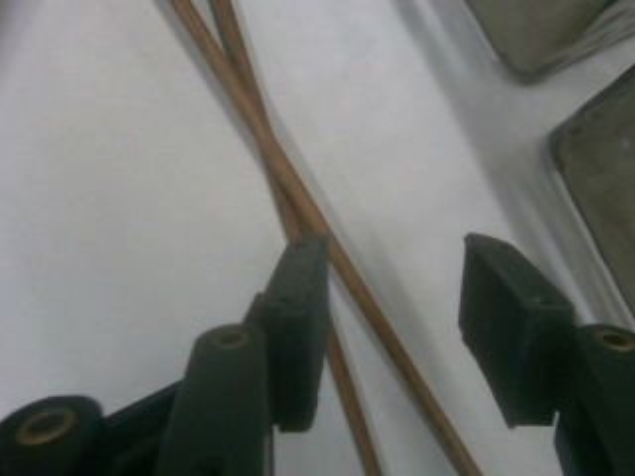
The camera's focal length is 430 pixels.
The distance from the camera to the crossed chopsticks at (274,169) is 14.8 centimetres.
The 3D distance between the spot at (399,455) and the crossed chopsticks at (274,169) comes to 10.1 centimetres.
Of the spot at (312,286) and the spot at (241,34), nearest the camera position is the spot at (312,286).
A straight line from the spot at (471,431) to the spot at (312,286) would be 9.1 centimetres long.
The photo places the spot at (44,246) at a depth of 14.6 centimetres.
